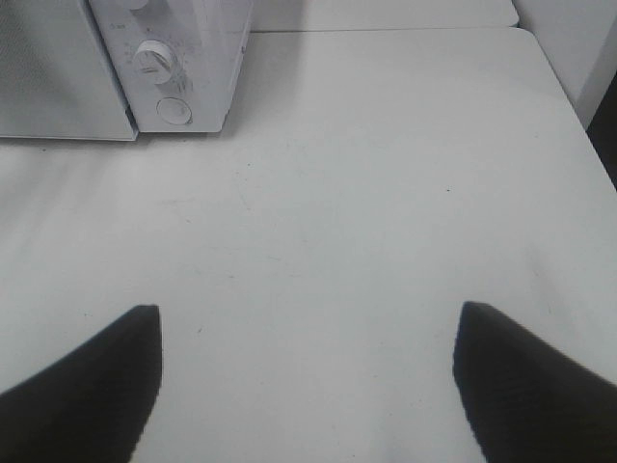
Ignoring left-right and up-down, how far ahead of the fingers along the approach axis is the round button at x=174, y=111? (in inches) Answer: about 16.4 inches
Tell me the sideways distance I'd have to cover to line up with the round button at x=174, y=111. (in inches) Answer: left by 5.2 inches
